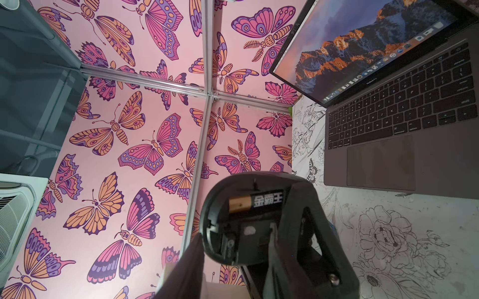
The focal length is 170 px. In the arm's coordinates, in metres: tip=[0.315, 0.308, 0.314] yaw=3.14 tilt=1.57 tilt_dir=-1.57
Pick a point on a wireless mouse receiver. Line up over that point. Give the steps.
Wireless mouse receiver: pixel (229, 244)
Going straight down, the gripper lands: right of the picture
Offset right in the picture ≈ -0.012 m
Offset up in the picture ≈ 0.006 m
Picture right, in the arm's axes = (cos(yaw), sin(yaw)) = (cos(3.14), sin(3.14)) = (-1.000, 0.002)
Picture up, in the arm's axes = (-sin(yaw), cos(yaw)) = (-0.002, -1.000)
Move = offset right * picture right + offset up * picture up = -0.012 * (-1.000, 0.002) + 0.006 * (-0.002, -1.000) = (0.012, -0.006) m
Target = tip + move = (0.315, 0.308) + (0.012, -0.006) = (0.327, 0.302) m
Distance to move = sqrt(0.012^2 + (-0.006)^2) = 0.013 m
Lined up already (within 0.02 m)? 0.013 < 0.02, so yes
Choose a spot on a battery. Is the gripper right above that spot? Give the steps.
Battery: pixel (256, 203)
Going straight down, the gripper lands: right of the picture
Offset right in the picture ≈ 0.008 m (measured parallel to the ground, though from here the point appears left of the landing spot)
Offset up in the picture ≈ 0.023 m
Picture right, in the arm's axes = (cos(yaw), sin(yaw)) = (cos(3.14), sin(3.14)) = (-1.000, 0.002)
Picture up, in the arm's axes = (-sin(yaw), cos(yaw)) = (-0.002, -1.000)
Move = offset right * picture right + offset up * picture up = 0.008 * (-1.000, 0.002) + 0.023 * (-0.002, -1.000) = (-0.008, -0.023) m
Target = tip + move = (0.315, 0.308) + (-0.008, -0.023) = (0.307, 0.285) m
Distance to move = sqrt((-0.008)^2 + (-0.023)^2) = 0.024 m
Lined up (within 0.02 m)? 0.024 >= 0.02, so no
